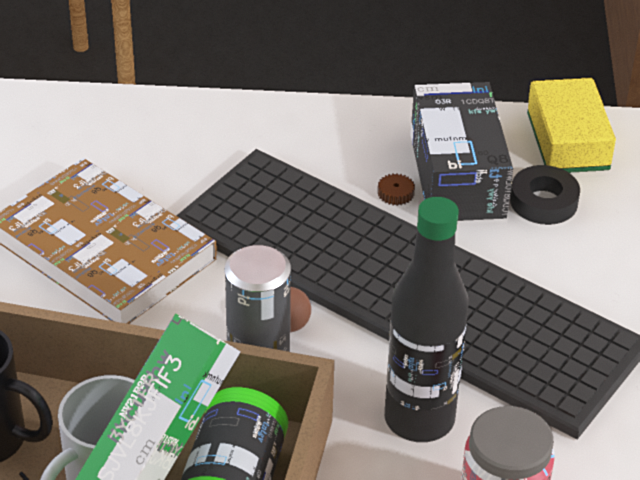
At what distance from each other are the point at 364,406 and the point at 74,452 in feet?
0.87

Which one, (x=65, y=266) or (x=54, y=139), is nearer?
(x=65, y=266)

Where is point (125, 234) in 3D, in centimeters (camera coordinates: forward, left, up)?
(151.4, 17.8, 0.5)

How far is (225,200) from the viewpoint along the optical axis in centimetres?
156.5

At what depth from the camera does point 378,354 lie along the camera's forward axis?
1442 mm

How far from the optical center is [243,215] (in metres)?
1.55

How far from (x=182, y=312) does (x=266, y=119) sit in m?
0.28

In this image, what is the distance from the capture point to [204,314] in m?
1.47

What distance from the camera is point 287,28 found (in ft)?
10.49

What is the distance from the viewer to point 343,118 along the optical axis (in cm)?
168.2

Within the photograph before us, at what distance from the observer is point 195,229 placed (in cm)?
152.0

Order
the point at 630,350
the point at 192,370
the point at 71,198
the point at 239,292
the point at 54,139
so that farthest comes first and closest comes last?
the point at 54,139, the point at 71,198, the point at 630,350, the point at 239,292, the point at 192,370

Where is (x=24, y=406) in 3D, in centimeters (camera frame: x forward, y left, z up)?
(138.7, 24.7, -13.9)

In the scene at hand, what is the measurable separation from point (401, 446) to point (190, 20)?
6.446 feet

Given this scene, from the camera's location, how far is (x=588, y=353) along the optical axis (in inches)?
56.09

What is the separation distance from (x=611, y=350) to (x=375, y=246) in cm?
23.7

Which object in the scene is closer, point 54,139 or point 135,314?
point 135,314
